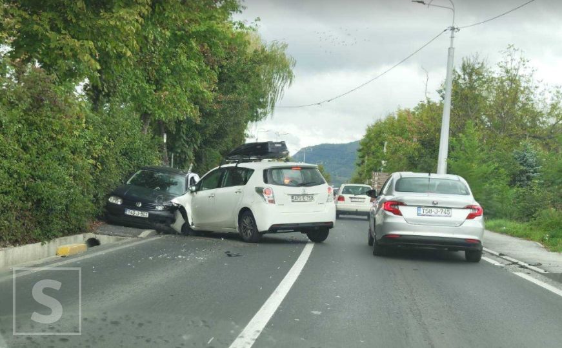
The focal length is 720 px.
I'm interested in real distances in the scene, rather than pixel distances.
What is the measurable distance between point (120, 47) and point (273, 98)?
145ft

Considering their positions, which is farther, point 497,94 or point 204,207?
point 497,94

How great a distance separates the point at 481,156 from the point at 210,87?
1465 cm

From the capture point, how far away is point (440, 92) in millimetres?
46750

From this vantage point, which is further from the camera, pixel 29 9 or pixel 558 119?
pixel 558 119

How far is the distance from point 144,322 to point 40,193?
709 centimetres

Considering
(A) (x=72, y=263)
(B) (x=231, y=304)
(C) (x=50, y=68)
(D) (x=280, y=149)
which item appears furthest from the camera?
(D) (x=280, y=149)

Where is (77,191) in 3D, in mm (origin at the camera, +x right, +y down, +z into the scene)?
(-4106, 357, 14570)

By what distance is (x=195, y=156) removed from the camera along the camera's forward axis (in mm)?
44469

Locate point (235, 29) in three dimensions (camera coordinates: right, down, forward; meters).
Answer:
(-1.78, -5.61, 28.12)

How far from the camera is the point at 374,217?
46.5ft

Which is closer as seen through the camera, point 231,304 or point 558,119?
point 231,304

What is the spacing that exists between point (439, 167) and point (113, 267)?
19433 millimetres

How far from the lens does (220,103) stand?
1590 inches

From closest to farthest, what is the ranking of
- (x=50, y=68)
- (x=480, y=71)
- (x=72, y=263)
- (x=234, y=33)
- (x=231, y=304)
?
(x=231, y=304), (x=72, y=263), (x=50, y=68), (x=234, y=33), (x=480, y=71)

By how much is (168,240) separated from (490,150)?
3373 centimetres

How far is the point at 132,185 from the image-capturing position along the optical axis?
1908cm

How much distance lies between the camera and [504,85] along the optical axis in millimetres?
47625

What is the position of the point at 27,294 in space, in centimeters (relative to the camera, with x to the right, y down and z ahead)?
(-282, 134, 804)

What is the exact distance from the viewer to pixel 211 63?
3784 centimetres

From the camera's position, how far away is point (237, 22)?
94.9 ft

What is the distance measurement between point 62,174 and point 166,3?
3.88 metres

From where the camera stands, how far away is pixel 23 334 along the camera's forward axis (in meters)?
6.01
